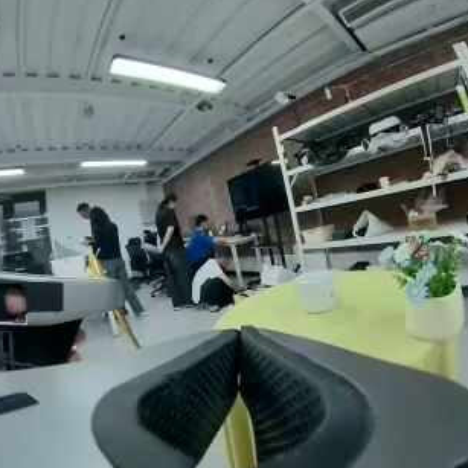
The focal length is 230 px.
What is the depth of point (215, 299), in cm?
291.6
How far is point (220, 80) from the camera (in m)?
2.488
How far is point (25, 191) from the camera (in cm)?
485.5
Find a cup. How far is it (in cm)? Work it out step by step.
Pixel: (317, 291)
Opposite edges: (296, 294), (334, 290)
Size in pixels = √((334 − 296)² + (294 − 290)²) = 38 px
Physical size ≈ 10.4 cm
Depth = focal length × physical size / size in pixels = 230 × 10.4 / 38 = 62.9 cm
